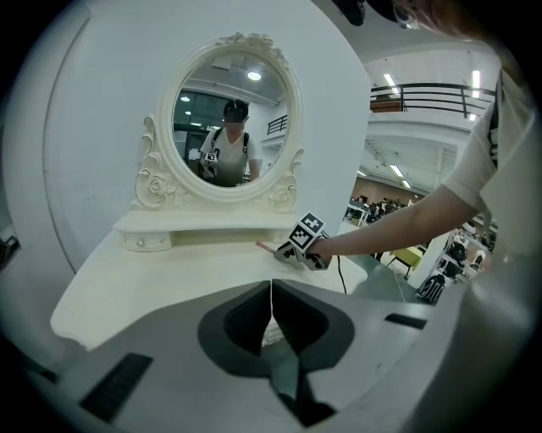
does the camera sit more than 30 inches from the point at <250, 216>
no

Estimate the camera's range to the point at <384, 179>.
about 148.2 inches

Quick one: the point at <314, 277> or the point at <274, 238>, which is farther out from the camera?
the point at <274, 238>

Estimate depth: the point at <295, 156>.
about 21.0 inches

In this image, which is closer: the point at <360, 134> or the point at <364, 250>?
the point at <364, 250>

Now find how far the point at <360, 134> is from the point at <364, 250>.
about 35.3 inches

